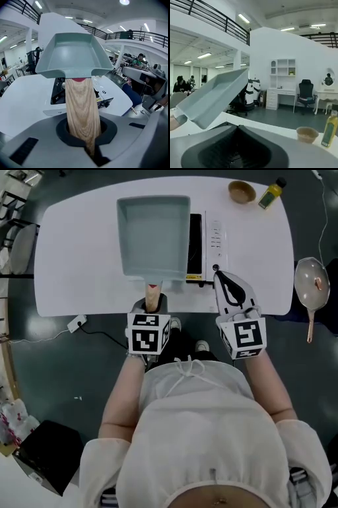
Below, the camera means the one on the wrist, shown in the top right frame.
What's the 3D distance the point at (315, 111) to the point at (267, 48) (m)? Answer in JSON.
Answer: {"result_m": 3.01}
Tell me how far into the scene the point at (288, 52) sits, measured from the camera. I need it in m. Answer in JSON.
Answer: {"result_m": 3.30}
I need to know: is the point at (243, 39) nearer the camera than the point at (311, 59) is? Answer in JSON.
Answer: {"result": false}
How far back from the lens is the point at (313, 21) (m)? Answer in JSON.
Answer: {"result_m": 5.43}
